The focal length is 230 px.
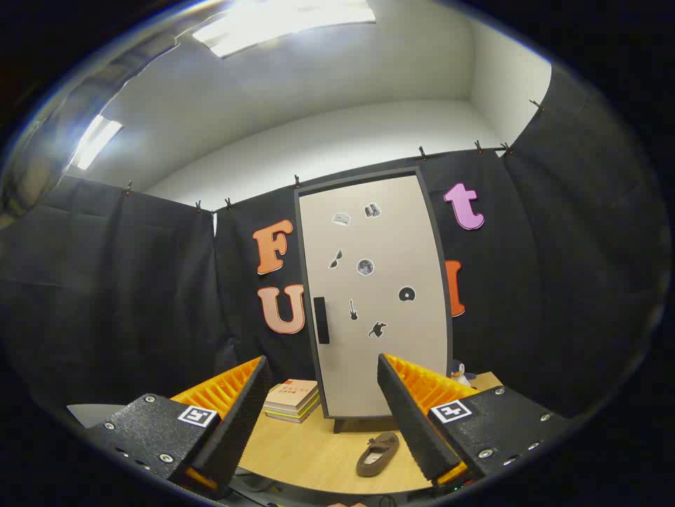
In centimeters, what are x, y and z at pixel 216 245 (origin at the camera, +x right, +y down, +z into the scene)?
(-77.4, -6.7, 134.2)

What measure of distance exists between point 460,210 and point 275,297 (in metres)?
1.093

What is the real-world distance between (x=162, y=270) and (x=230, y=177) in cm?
141.2

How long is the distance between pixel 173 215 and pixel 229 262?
49.3cm

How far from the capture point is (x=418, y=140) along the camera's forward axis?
159.8cm

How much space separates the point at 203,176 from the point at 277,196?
144.4 centimetres

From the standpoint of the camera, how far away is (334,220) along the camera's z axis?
0.624 m

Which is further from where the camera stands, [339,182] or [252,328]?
[252,328]

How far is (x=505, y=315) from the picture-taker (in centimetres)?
84.1

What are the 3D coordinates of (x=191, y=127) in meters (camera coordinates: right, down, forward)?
(-1.500, -1.566, 1.717)

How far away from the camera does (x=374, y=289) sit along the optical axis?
22.23 inches

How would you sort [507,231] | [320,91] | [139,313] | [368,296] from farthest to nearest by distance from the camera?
[320,91], [507,231], [139,313], [368,296]

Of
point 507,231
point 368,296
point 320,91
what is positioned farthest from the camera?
point 320,91

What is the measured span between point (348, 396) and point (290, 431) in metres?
0.300

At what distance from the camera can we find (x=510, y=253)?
0.886m

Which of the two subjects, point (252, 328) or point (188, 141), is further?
point (188, 141)

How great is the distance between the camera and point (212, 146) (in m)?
2.103

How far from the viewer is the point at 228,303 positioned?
1232 millimetres

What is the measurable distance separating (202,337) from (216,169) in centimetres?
194.9

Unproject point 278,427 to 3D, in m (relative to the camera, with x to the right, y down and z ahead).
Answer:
(-0.192, 0.700, 0.561)

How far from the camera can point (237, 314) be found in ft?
3.984

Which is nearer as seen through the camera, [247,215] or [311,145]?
[247,215]

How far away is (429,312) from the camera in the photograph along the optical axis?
521 mm
